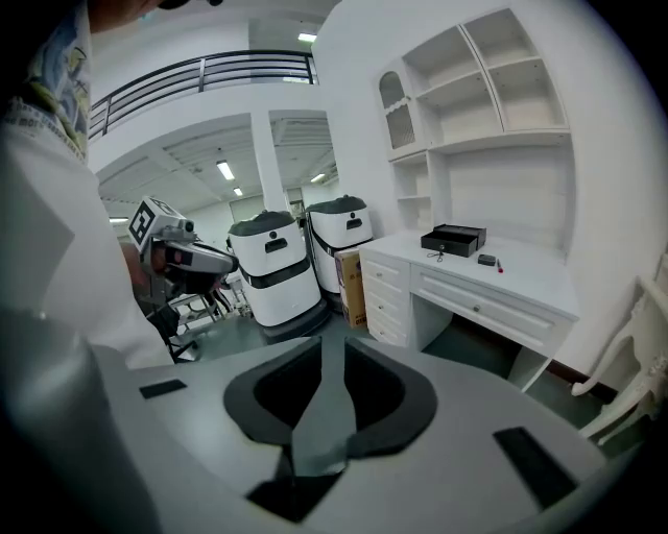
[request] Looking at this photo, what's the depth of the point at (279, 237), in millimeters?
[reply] 1051 mm
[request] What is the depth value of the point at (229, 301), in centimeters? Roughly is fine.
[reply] 219 cm
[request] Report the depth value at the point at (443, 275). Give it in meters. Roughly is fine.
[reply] 0.49 m
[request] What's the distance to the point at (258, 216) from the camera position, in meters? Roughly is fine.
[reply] 1.01 m
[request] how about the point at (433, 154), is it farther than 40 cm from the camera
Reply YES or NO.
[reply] YES
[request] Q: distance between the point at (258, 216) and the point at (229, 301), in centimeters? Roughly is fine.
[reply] 189 cm
